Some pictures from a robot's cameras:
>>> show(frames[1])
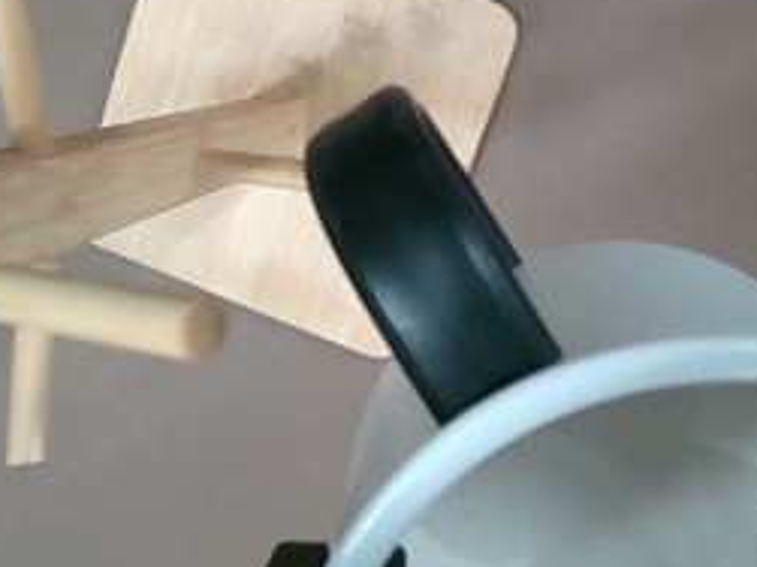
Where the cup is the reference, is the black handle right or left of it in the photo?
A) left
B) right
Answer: A) left
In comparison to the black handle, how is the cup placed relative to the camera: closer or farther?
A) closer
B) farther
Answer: B) farther
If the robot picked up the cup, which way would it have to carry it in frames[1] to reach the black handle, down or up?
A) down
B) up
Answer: B) up
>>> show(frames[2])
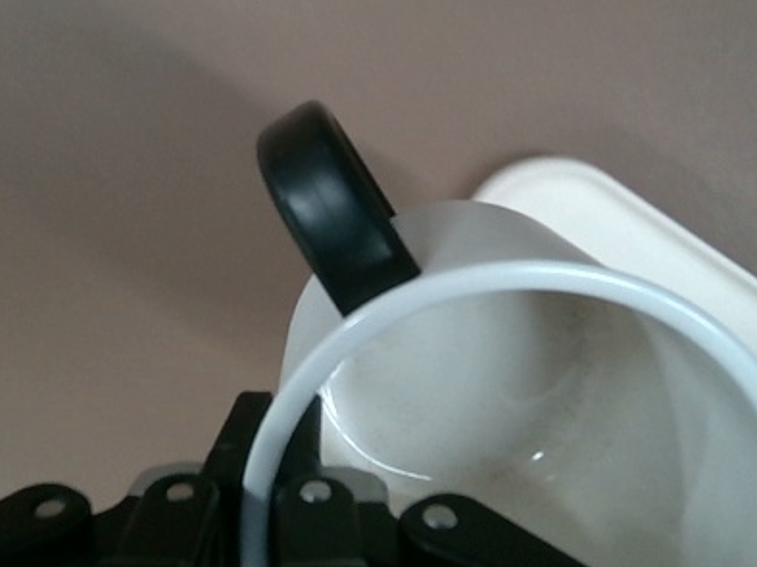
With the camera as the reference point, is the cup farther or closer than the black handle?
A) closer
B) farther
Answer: B) farther
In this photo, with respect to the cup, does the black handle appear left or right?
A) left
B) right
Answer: A) left
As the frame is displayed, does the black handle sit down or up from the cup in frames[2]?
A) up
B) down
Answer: A) up
